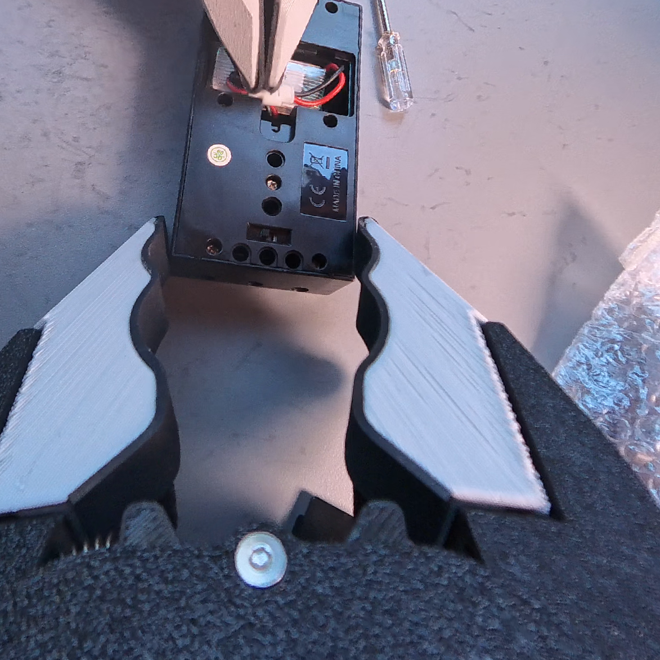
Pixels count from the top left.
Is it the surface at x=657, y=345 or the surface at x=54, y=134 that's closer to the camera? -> surface at x=54, y=134
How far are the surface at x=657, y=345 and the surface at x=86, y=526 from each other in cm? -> 18.0
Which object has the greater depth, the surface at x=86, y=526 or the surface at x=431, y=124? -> surface at x=431, y=124
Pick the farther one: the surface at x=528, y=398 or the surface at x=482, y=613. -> surface at x=528, y=398
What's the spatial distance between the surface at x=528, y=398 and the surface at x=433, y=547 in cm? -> 2.9
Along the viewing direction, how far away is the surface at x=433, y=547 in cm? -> 7.5
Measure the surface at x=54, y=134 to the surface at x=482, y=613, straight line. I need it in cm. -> 16.4
